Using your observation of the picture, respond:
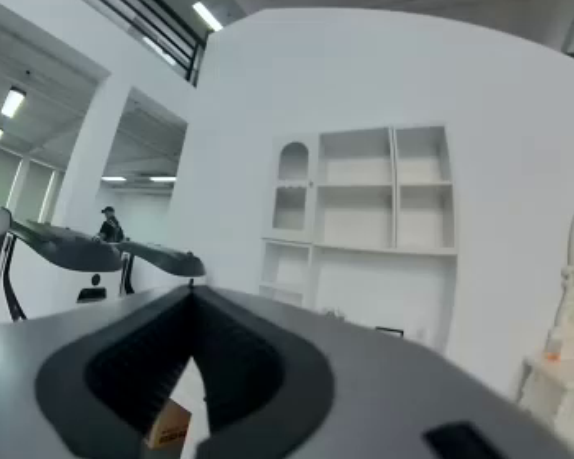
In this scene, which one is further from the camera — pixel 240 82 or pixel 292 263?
pixel 240 82

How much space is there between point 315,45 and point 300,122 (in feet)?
2.550

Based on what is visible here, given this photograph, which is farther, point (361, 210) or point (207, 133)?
point (207, 133)

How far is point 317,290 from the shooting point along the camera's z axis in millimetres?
1581

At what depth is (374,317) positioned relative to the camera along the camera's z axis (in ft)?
4.816

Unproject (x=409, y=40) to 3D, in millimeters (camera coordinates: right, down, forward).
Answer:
(1027, -1297, 1545)

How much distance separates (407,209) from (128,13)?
9.706ft

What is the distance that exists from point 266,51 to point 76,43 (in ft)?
5.671

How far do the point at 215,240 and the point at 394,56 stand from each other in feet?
6.306

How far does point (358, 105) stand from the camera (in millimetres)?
1632

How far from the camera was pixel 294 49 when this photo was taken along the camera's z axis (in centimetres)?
188.4

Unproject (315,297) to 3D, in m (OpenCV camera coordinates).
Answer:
(0.175, 0.400, 1.559)

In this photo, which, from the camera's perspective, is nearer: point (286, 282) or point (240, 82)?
point (286, 282)

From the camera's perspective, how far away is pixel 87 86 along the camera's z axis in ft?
5.730

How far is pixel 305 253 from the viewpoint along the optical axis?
1647 mm

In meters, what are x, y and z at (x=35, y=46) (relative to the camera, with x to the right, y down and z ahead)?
(-2.199, -1.596, 1.032)

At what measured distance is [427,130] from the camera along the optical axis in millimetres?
1292

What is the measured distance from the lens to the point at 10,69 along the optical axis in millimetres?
1105

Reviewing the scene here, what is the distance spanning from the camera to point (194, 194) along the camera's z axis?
2.045 metres

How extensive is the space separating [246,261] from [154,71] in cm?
189.0

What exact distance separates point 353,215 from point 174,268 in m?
1.101
